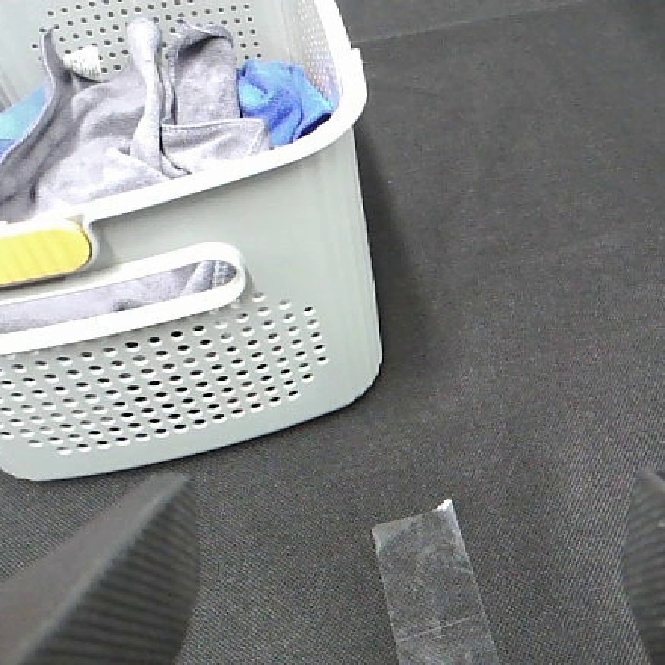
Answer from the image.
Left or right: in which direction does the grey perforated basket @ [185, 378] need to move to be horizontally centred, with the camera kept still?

right

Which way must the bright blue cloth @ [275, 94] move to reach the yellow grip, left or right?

left

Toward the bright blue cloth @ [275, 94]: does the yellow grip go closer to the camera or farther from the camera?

farther

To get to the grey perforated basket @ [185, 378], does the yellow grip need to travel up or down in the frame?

down

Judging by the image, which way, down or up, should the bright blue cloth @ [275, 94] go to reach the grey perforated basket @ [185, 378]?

down

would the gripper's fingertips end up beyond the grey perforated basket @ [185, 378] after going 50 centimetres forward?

yes

